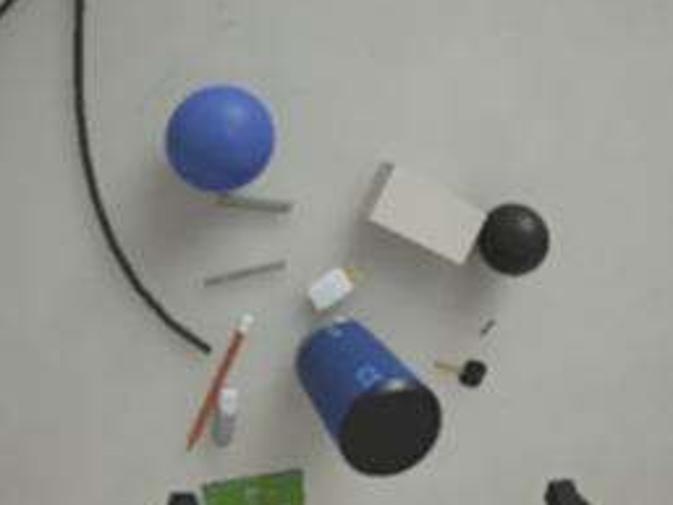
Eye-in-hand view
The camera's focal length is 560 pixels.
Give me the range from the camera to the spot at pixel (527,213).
0.395 m
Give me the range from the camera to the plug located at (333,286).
0.401 m
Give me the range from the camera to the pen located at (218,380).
0.393 m
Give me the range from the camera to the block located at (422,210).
0.390 m
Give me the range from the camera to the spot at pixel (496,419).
0.484 m
